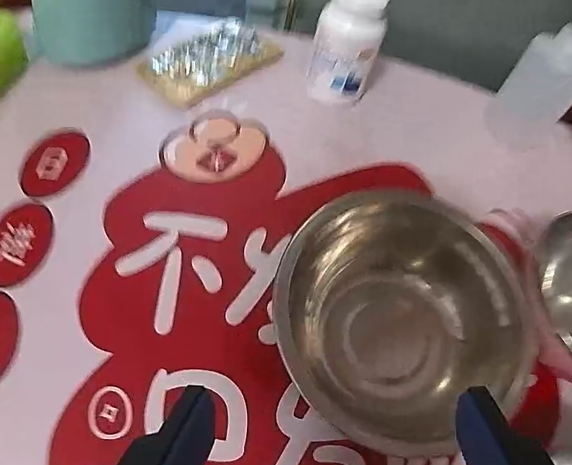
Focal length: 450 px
### Checking: how far is pixel (401, 369) from my camera right now?
(A) 25.3 cm (B) 17.1 cm
(A) 25.3 cm

### Which has more distance from the camera: pixel (21, 144) or pixel (463, 359)?
(A) pixel (21, 144) (B) pixel (463, 359)
(A) pixel (21, 144)

### What depth would a depth sensor at the camera report for pixel (546, 27)?
(A) 155.6 cm (B) 76.5 cm (C) 316.5 cm (D) 37.6 cm
(D) 37.6 cm

### Is pixel (64, 355) in excess of 11 cm from the lens?
(A) No (B) Yes
(B) Yes

### What depth does the camera see pixel (66, 136) at?
(A) 69.6 cm (B) 46.5 cm (C) 104.3 cm (D) 31.0 cm
(D) 31.0 cm

### Give me the direct distance from pixel (64, 355) to pixel (21, 144).
(A) 12.4 cm (B) 17.7 cm (C) 25.3 cm
(B) 17.7 cm

### Give me the range from the camera to pixel (414, 176).
(A) 65.7 cm (B) 128.7 cm (C) 33.5 cm (D) 252.3 cm
(C) 33.5 cm

